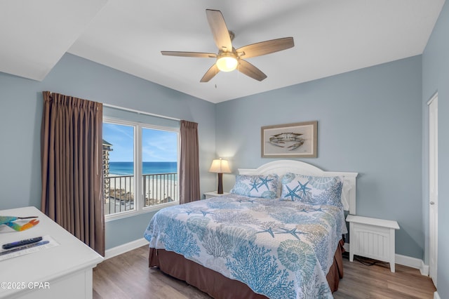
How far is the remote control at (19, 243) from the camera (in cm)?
111.3
